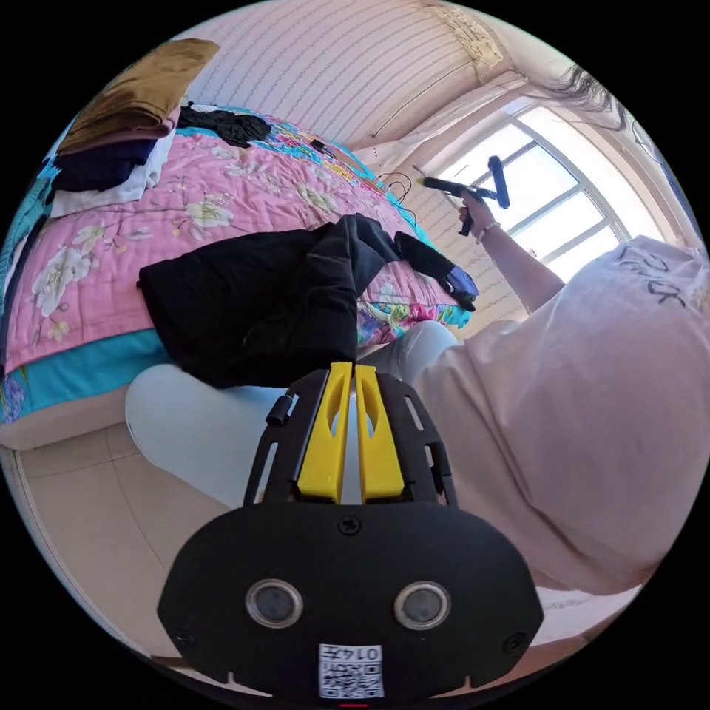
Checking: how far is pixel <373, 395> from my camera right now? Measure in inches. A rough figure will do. 4 in
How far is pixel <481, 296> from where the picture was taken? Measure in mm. 1548 mm
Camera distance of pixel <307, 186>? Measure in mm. 555 mm
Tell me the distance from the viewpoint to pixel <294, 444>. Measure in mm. 73 mm
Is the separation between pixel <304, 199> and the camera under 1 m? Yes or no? yes
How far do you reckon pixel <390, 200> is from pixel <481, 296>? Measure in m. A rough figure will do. 1.07 m
